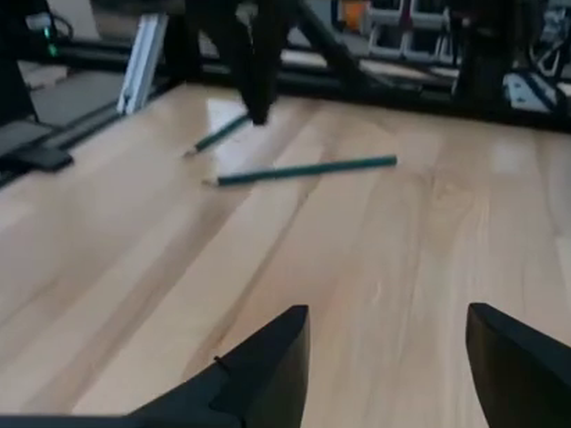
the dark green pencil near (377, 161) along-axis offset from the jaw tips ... 0.31 meters
